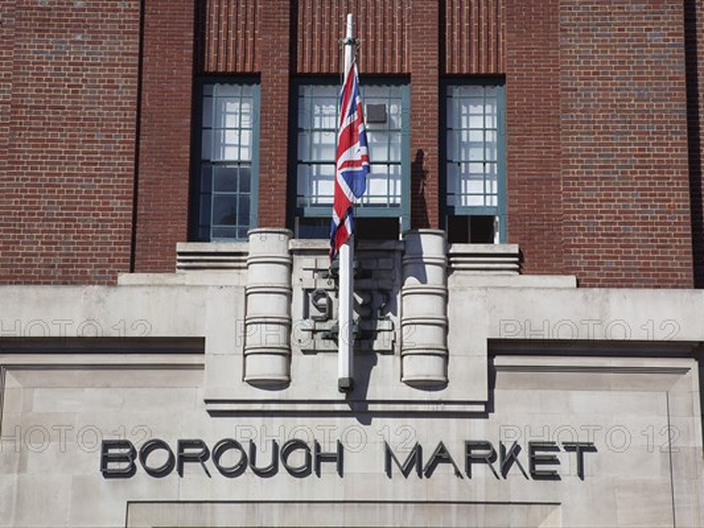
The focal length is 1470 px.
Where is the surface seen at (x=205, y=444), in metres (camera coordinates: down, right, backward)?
(2.44, -1.99, -19.94)

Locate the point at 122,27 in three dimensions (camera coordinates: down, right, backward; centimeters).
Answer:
(-349, -338, -2165)

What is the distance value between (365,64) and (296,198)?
7.36 feet

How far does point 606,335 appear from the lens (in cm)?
2014

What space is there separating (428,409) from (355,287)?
1.96 m

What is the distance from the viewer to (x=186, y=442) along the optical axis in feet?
65.4

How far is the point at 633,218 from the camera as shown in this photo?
68.4ft

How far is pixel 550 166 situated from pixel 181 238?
5412mm

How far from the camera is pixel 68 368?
20.4 m

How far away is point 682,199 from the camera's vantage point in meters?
20.9

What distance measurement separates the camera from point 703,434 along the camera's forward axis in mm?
20225

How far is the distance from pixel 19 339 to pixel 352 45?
242 inches

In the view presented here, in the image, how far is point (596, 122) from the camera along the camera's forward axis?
2121 centimetres

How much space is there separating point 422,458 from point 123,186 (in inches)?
229

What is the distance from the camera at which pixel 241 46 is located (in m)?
21.9

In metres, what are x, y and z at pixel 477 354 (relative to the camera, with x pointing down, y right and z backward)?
(1.24, 1.72, -20.13)

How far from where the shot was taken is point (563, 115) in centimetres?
2126

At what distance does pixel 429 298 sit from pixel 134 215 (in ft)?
14.7
